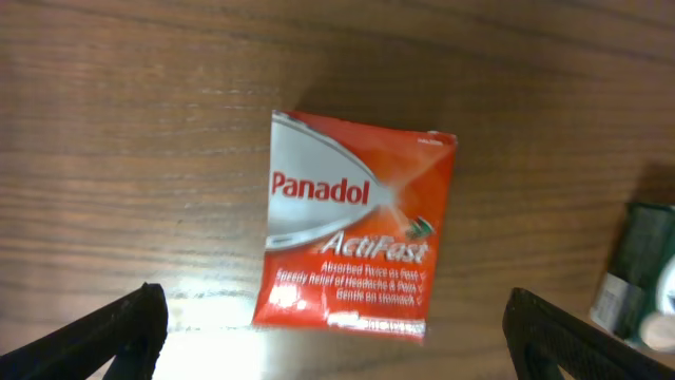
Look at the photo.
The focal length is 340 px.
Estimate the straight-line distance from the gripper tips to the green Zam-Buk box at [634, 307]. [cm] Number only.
14.4
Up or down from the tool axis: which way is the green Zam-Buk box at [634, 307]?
down
